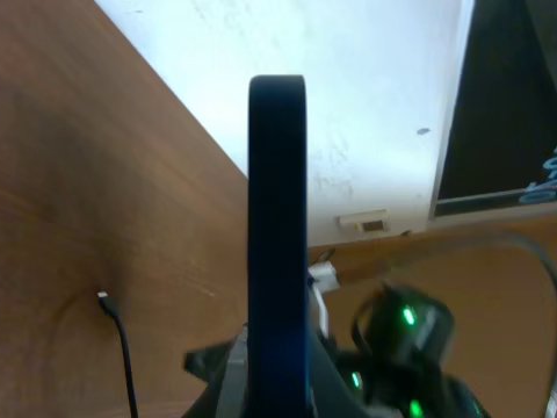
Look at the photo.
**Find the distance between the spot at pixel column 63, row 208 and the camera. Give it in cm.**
31.0cm.

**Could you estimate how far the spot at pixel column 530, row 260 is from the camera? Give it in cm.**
97.4cm.

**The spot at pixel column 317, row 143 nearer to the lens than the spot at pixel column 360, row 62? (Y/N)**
N.

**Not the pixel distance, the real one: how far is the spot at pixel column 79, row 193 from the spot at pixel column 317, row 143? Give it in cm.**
41.4cm.

